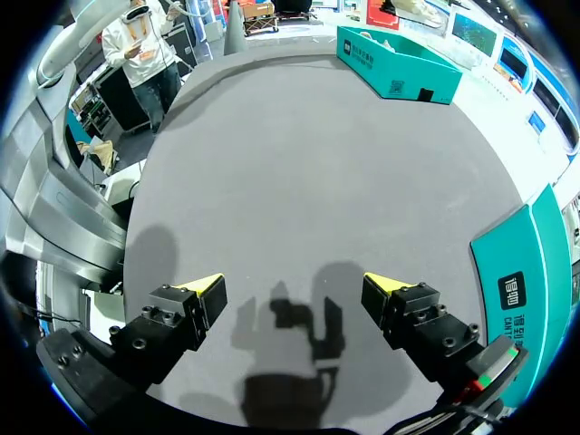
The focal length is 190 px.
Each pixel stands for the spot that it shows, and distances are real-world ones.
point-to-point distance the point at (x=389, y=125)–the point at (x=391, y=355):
16.6 in.
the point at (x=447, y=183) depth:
10.9 in.
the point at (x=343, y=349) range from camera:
7.2 in.
